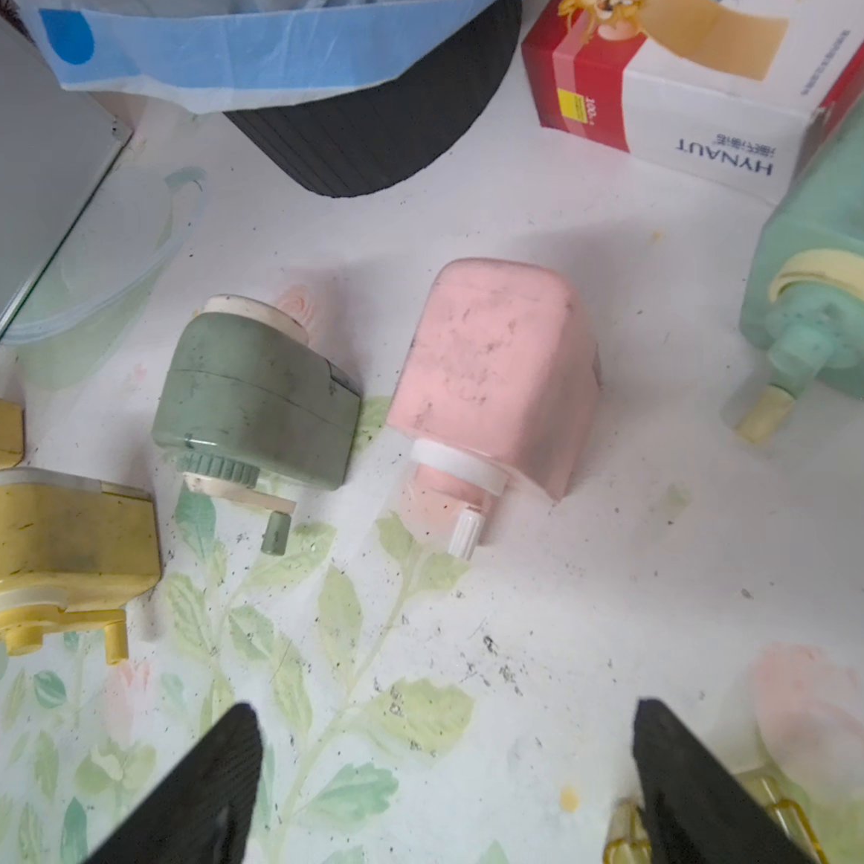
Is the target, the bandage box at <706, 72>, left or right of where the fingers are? right
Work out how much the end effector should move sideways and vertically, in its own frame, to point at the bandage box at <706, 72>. right 98 mm and up 119 mm
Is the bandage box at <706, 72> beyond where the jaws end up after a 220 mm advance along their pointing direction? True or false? false
